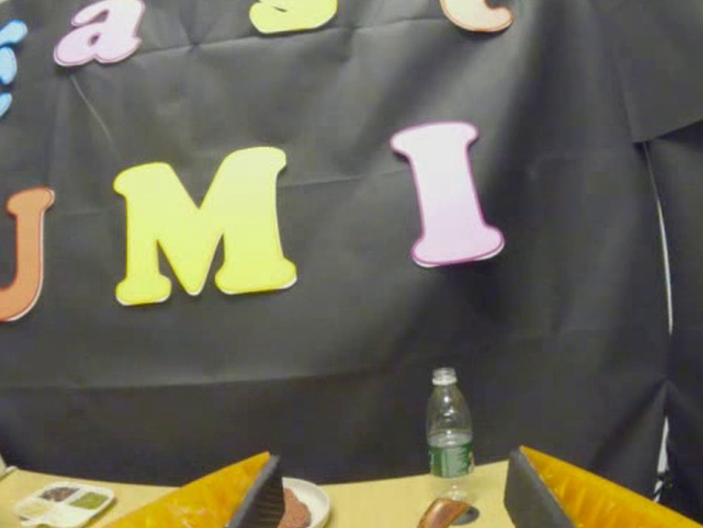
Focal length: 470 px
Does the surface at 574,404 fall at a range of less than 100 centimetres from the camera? yep
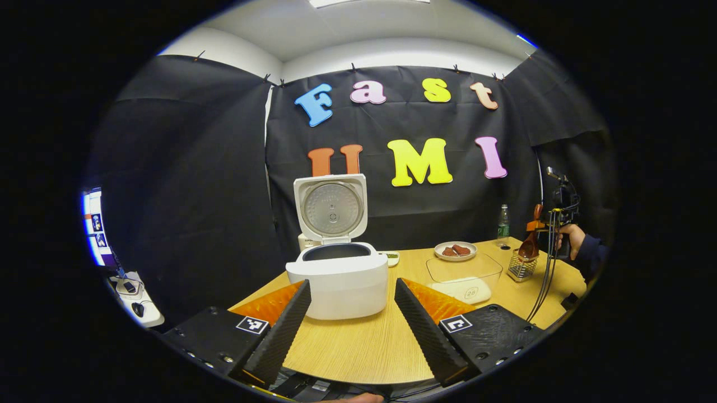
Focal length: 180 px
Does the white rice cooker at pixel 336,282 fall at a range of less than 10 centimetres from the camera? nope
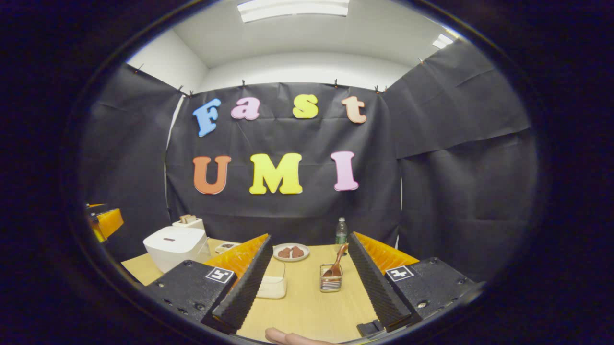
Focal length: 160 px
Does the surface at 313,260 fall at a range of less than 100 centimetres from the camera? yep
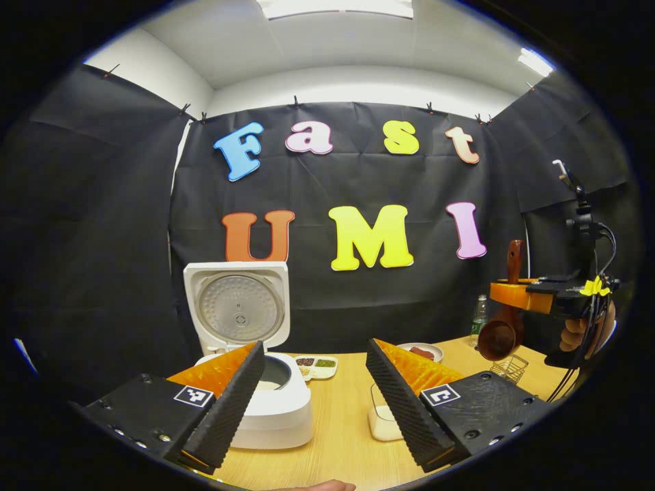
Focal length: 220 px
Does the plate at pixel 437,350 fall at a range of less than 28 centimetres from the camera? nope
